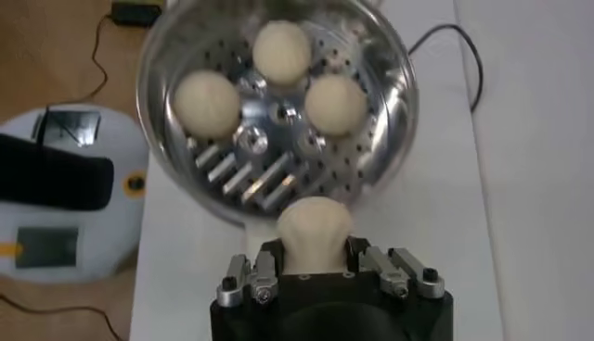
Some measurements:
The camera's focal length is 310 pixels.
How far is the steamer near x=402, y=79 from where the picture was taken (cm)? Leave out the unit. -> 35.2
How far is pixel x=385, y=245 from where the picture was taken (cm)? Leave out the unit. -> 52.9
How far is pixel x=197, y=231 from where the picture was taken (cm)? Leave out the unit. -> 48.7
